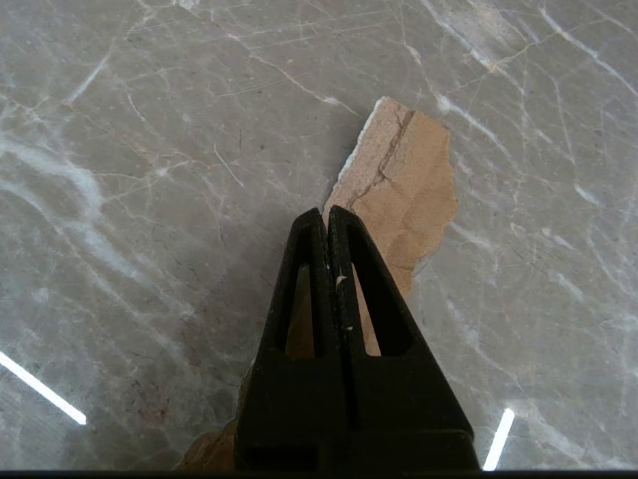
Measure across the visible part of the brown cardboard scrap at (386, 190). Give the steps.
True span ≈ 3.7 cm
Edges: (343, 168), (448, 223)
Span in the image = √((448 − 343)² + (223 − 168)²) = 119 px
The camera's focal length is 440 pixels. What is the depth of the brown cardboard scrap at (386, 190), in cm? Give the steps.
Distance = focal length × true span / span in the image = 440 × 3.7 / 119 = 13.7 cm
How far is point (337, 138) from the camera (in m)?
0.14
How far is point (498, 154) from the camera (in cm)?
15.1
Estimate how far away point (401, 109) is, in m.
0.14
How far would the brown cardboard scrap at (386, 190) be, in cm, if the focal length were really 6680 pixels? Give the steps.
Distance = focal length × true span / span in the image = 6680 × 3.7 / 119 = 207.7 cm
